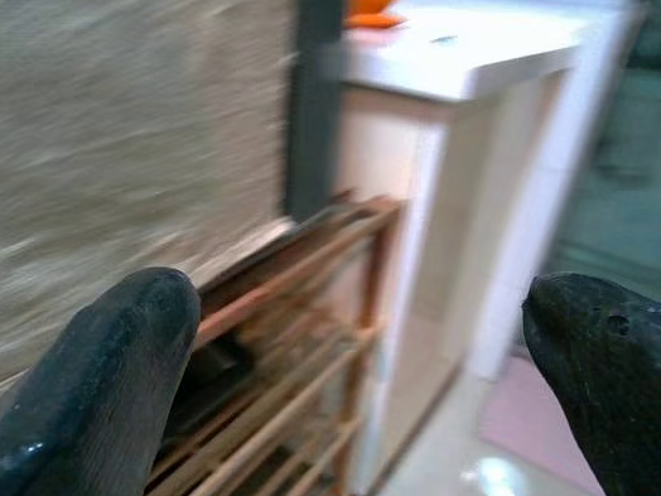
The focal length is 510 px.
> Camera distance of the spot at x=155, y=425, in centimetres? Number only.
8.3
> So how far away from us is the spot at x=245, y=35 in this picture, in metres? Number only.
0.317
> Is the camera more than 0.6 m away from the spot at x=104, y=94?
no
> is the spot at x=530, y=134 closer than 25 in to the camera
no
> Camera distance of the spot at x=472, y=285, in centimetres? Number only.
96.3
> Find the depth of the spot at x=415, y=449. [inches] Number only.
40.3
